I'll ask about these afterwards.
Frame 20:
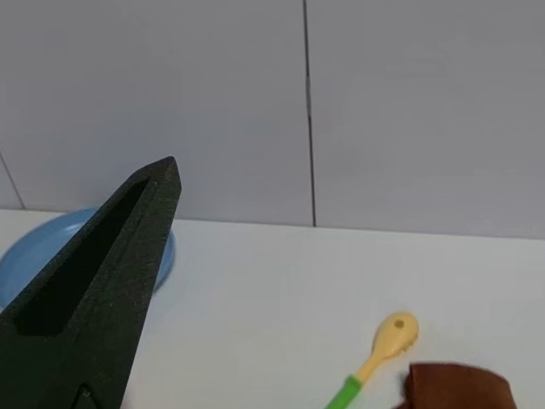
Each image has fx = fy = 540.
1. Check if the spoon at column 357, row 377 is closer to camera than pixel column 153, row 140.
yes
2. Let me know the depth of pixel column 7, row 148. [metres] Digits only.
0.70
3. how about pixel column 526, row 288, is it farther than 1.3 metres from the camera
no
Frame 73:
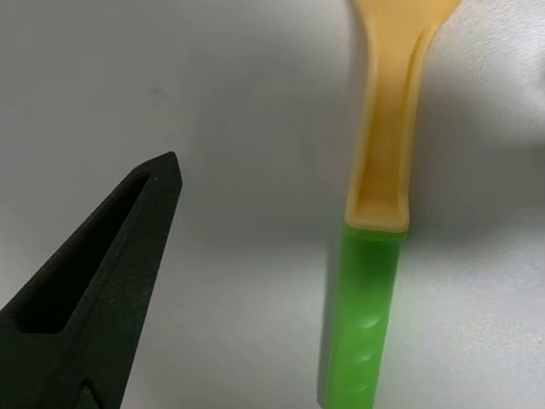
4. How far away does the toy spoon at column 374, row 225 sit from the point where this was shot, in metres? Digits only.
0.12
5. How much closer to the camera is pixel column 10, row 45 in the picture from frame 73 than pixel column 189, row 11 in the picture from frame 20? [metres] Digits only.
0.40
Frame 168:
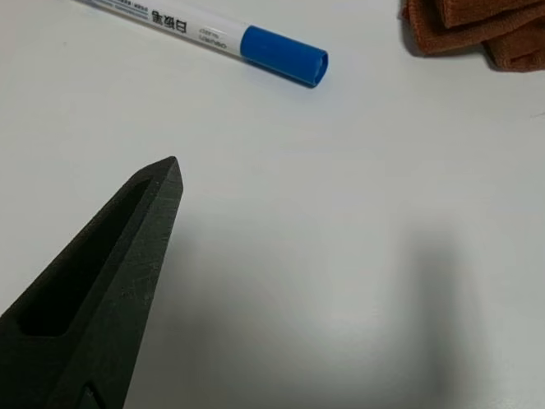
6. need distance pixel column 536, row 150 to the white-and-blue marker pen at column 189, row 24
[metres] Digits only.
0.17
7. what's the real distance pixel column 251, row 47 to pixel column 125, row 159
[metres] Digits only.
0.07
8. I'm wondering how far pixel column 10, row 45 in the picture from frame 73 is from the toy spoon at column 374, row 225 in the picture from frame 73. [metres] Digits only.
0.10
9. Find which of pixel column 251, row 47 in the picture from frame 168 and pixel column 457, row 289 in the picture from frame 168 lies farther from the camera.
pixel column 251, row 47 in the picture from frame 168
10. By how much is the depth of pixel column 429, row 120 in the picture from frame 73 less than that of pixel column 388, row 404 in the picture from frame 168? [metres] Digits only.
0.06
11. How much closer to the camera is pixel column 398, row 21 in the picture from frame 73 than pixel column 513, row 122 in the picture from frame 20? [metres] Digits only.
0.43
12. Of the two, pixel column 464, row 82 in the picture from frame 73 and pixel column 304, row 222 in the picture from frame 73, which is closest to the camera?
pixel column 464, row 82 in the picture from frame 73
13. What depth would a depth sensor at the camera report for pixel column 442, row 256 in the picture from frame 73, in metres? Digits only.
0.13
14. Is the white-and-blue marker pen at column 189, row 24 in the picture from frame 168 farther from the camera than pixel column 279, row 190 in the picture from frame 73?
yes
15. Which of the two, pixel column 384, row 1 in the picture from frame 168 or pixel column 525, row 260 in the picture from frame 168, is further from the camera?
pixel column 384, row 1 in the picture from frame 168
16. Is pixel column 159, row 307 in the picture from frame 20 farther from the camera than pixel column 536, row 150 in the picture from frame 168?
yes
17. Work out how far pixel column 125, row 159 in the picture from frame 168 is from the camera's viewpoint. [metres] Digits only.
0.23
